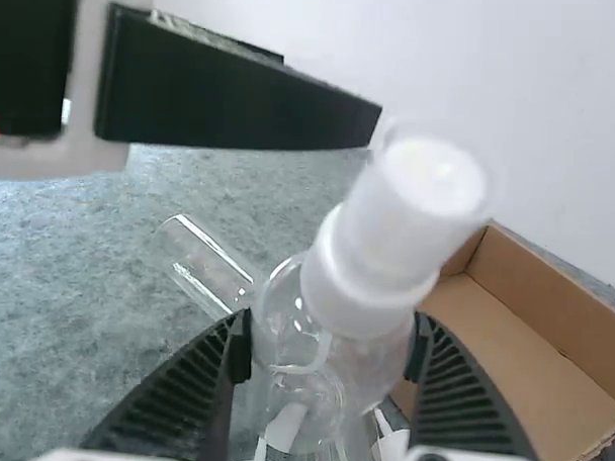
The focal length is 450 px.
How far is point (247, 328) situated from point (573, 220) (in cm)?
43.1

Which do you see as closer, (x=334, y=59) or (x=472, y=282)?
(x=472, y=282)

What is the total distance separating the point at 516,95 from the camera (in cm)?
45.9

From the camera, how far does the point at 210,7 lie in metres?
0.78

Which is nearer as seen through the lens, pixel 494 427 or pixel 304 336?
pixel 494 427

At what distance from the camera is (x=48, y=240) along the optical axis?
12.69 inches

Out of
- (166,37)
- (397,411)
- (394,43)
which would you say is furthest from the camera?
(394,43)

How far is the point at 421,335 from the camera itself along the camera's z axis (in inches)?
4.65

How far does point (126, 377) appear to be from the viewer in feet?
0.80

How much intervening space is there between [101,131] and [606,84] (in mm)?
450

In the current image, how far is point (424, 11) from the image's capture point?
1.667ft

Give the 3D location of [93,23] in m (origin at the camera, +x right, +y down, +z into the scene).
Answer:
(-0.037, -0.036, 0.079)

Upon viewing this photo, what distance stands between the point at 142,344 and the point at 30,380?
56 mm

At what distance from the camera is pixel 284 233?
39.4cm

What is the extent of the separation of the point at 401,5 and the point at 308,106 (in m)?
0.50

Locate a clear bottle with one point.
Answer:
[323, 372]

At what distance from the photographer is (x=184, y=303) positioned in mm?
299

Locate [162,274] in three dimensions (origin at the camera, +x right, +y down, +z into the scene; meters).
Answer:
(-0.101, 0.031, 0.317)
